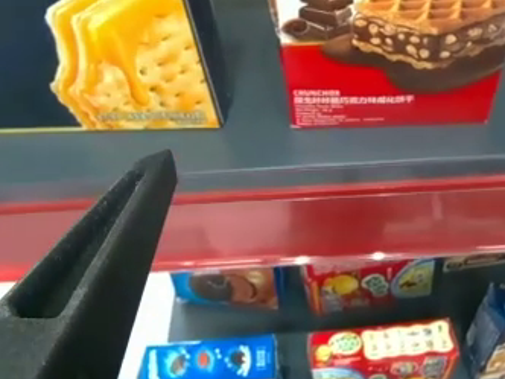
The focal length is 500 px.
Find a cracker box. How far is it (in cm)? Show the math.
Position in the image: (377, 359)
Endpoints: (312, 366), (457, 351)
Size in the image = sqrt((457 - 312)^2 + (366 - 351)^2) = 146 px
Physical size: about 14.6 cm
Depth = focal length * physical size / size in the image = 500 * 14.6 / 146 = 50.0 cm
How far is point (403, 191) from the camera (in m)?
0.225
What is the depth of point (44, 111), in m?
0.241
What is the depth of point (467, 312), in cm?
59.7
